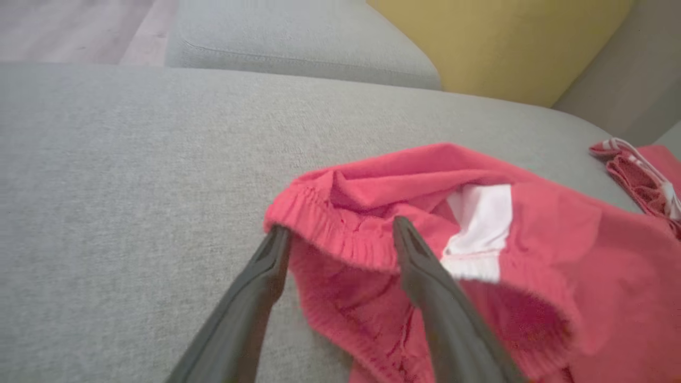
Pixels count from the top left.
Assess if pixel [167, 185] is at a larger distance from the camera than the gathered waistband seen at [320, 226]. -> Yes
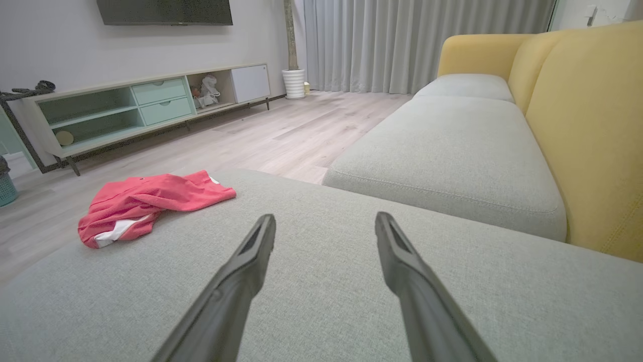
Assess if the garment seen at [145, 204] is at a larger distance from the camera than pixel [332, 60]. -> No
